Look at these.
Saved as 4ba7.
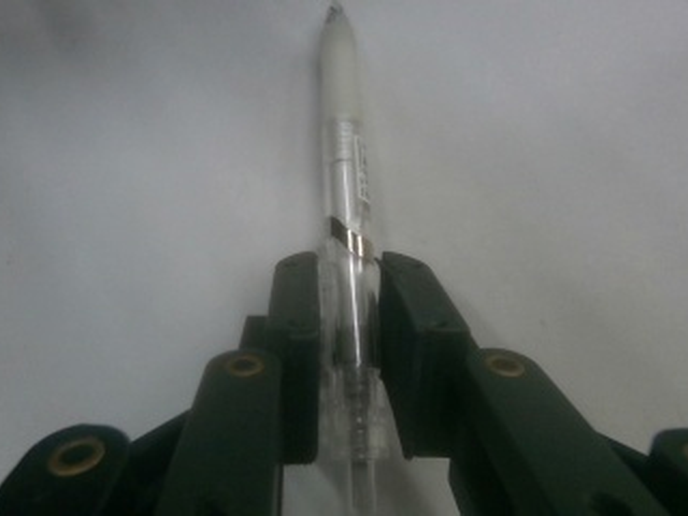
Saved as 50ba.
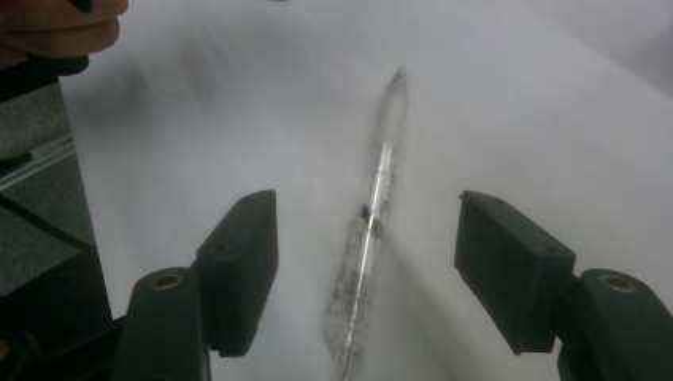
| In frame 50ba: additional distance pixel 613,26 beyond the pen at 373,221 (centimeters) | 4.7 |
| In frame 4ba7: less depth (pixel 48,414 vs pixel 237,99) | pixel 48,414 |
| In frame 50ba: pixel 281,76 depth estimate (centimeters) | 19.8 |
